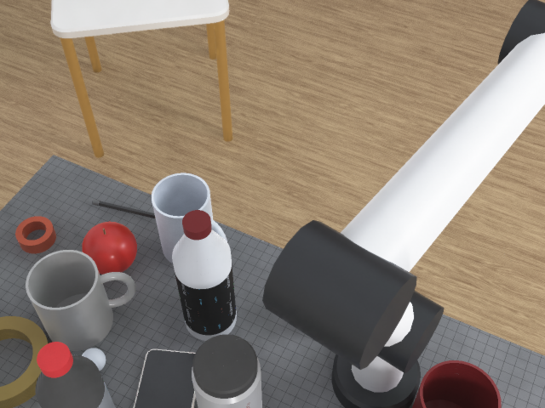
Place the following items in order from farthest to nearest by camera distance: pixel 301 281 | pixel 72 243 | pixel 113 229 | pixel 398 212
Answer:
pixel 72 243 > pixel 113 229 > pixel 398 212 > pixel 301 281

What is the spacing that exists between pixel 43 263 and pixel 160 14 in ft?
3.497

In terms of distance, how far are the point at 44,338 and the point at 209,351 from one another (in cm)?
26.1

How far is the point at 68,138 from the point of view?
2.142 m

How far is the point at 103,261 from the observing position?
0.902 metres

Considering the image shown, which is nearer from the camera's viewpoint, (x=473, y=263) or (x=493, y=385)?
(x=493, y=385)

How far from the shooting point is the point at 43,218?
38.67 inches

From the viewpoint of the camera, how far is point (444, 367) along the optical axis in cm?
76.4

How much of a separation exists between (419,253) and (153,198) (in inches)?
17.14

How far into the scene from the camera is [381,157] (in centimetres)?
208.6

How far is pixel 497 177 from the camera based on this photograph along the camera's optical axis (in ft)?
6.681

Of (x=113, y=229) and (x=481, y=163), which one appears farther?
(x=113, y=229)

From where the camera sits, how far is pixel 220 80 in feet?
6.388

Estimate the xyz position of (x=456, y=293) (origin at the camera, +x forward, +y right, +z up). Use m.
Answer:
(1.796, 0.459, -0.225)

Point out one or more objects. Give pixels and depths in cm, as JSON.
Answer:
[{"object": "bottle", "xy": [204, 278], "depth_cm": 77.6}, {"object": "jar", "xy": [226, 374], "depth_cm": 69.4}]

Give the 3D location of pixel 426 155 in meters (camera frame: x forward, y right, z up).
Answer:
(0.587, 0.126, 0.040)

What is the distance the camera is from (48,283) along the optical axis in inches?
34.44

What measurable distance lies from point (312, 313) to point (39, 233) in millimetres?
610
